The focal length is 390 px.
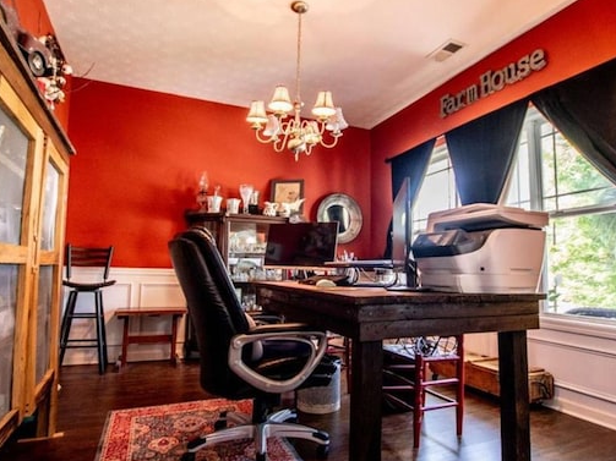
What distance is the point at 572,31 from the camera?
8.52 feet

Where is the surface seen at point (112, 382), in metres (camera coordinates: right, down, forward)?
(-1.56, 1.21, 3.16)

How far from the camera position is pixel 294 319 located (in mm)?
1989

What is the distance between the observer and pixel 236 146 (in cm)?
452

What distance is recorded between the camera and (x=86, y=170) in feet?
13.1

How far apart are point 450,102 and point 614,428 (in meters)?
2.86

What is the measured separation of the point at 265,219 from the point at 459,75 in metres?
2.41

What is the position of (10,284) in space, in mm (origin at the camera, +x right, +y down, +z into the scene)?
(-1067, 194, 1442)

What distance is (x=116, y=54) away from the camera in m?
3.58

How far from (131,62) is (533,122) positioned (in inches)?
141

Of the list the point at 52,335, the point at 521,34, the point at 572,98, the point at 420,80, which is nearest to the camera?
the point at 52,335

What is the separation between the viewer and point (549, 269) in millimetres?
2836

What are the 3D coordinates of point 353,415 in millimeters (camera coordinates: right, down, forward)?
(162, 652, 1356)

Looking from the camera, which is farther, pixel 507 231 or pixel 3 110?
pixel 507 231

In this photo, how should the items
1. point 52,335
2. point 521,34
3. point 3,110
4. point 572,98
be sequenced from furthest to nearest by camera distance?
point 521,34, point 572,98, point 52,335, point 3,110

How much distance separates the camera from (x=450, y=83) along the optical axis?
373 cm

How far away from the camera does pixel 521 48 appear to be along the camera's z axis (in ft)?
9.76

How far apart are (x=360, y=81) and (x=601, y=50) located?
2.07 metres

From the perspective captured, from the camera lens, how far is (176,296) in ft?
13.7

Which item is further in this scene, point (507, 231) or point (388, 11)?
point (388, 11)

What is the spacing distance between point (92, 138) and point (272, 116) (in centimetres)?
218

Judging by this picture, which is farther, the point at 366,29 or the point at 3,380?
the point at 366,29

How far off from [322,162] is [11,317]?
3.85 meters
